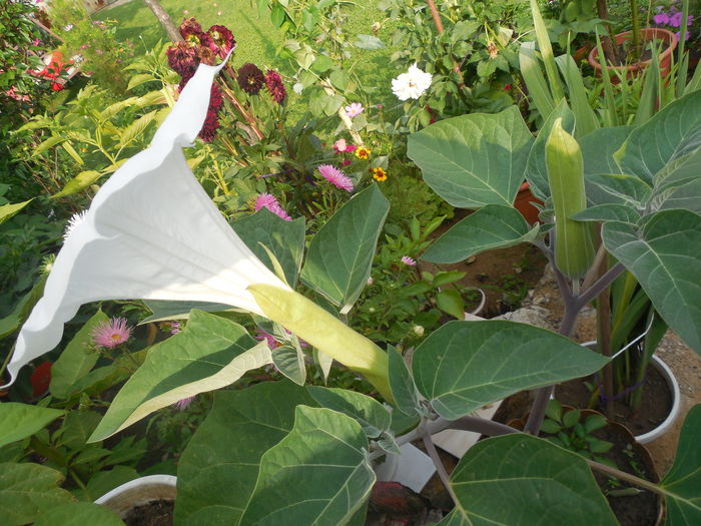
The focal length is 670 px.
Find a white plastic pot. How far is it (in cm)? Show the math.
Location: (672, 391)
Opposite edges: (652, 355), (666, 432)
Size in pixels = √((666 − 652)² + (432 − 355)²) = 78 px
Real size ≈ 8.2 cm
Distance from the camera = focal length × real size ÷ size in pixels = 670 × 8.2 ÷ 78 = 70.4 cm
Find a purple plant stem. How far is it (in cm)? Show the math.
Location: (568, 333)
Opposite edges: (526, 431), (618, 263)
Size in pixels = √((618 − 526)² + (431 − 263)²) = 192 px
Real size ≈ 14.4 cm
Distance from the camera = focal length × real size ÷ size in pixels = 670 × 14.4 ÷ 192 = 50.2 cm
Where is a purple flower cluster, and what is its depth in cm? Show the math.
Location: (205, 55)
Opposite edges: (193, 18), (210, 141)
Size in pixels = √((210 − 193)² + (141 − 18)²) = 124 px
Real size ≈ 17.2 cm
Distance from the camera = focal length × real size ÷ size in pixels = 670 × 17.2 ÷ 124 = 92.9 cm
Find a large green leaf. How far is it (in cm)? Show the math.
Location: (494, 363)
Opposite edges: (414, 373), (606, 359)
Size in pixels = √((606 − 414)² + (373 − 359)²) = 193 px
Real size ≈ 11.9 cm
Distance from the camera = focal length × real size ÷ size in pixels = 670 × 11.9 ÷ 193 = 41.3 cm
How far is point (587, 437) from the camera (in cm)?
62.3
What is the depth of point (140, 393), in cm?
42.1
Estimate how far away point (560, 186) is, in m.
0.435
